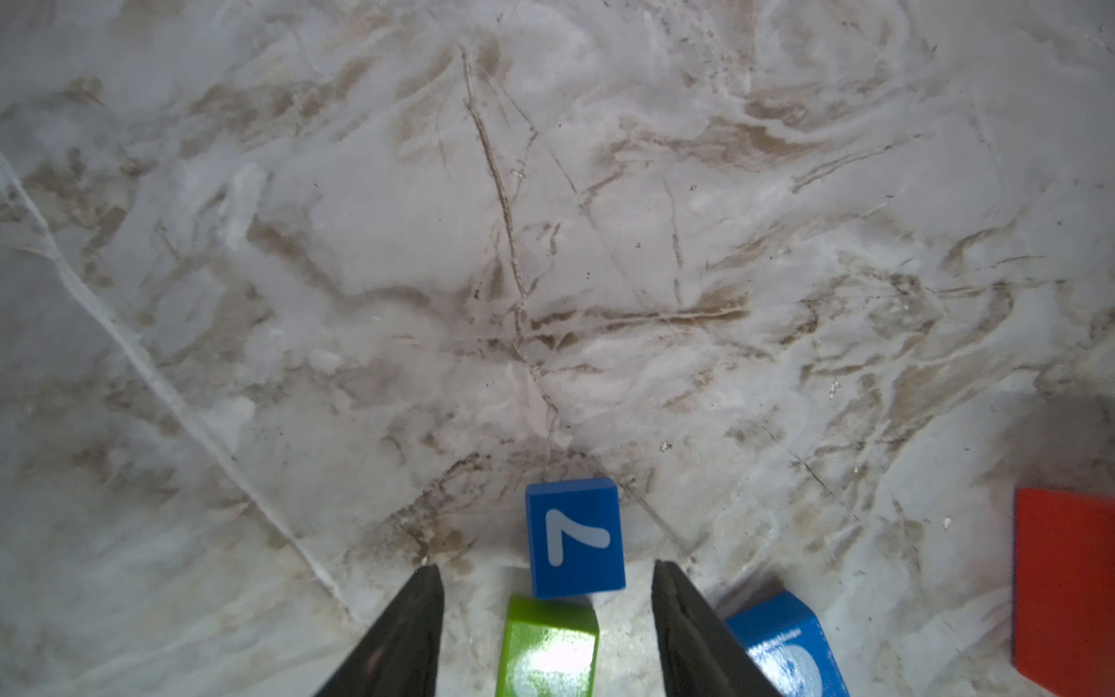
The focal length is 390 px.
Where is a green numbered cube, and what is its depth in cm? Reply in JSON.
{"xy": [546, 645], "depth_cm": 12.3}
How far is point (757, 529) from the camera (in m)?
0.139
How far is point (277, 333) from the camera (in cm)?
14.1
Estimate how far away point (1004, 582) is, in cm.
13.9
